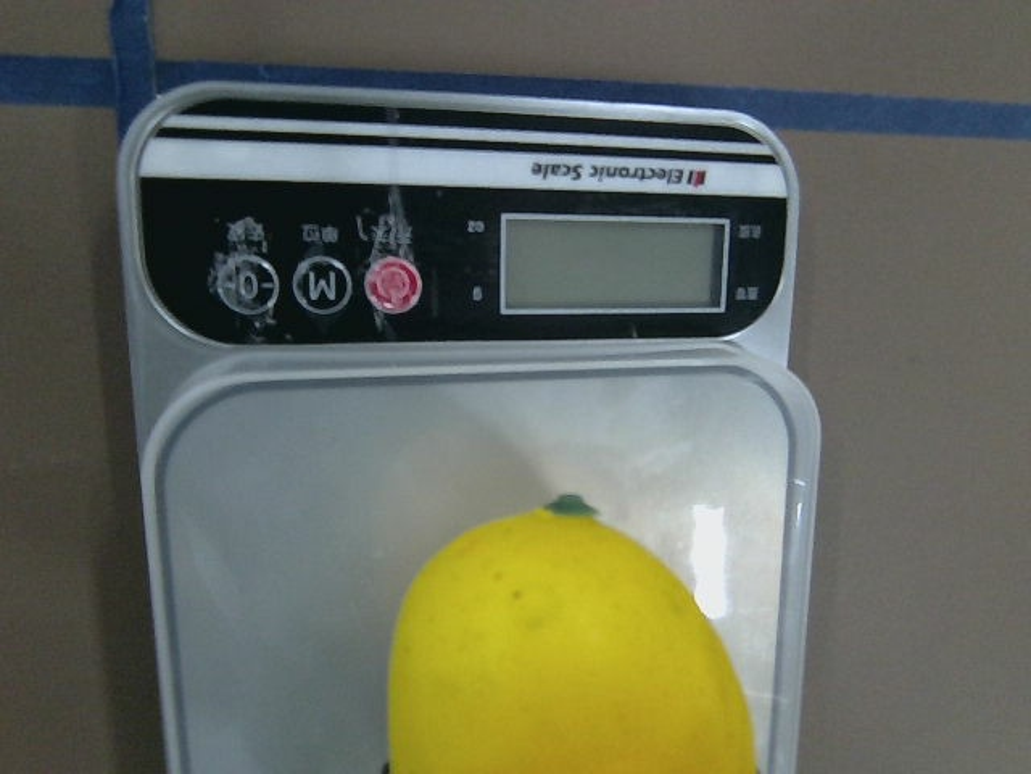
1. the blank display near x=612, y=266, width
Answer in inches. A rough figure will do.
1 inch
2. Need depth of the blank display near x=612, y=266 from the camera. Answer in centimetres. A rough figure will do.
Somewhere near 18 centimetres.
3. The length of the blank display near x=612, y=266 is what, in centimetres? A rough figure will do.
It measures roughly 6 centimetres.
